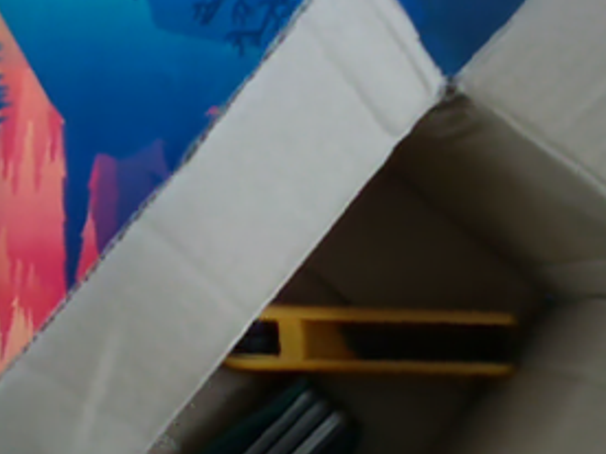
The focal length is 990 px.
In this image, the depth of point <36, 189> is roughly 40.0 centimetres.
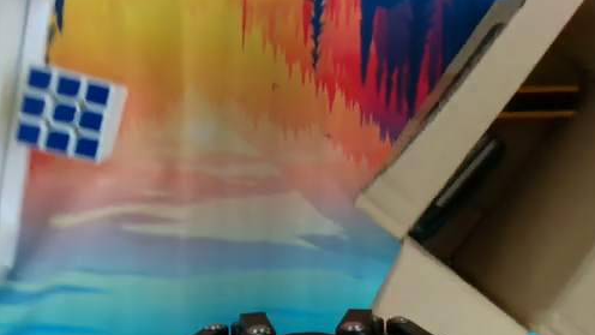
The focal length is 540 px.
In this image, the depth of point <529, 217> is roughly 41.3 centimetres.
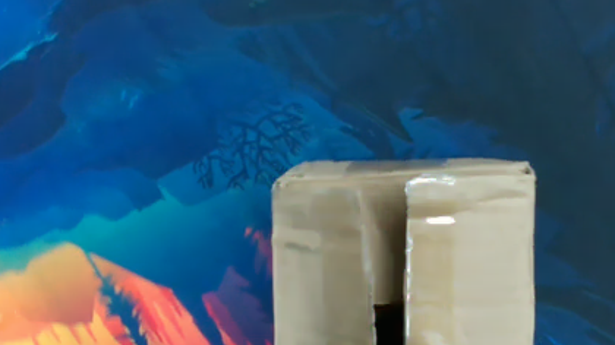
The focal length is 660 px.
In this image, the depth of point <139, 317> is roughly 42.9 centimetres.
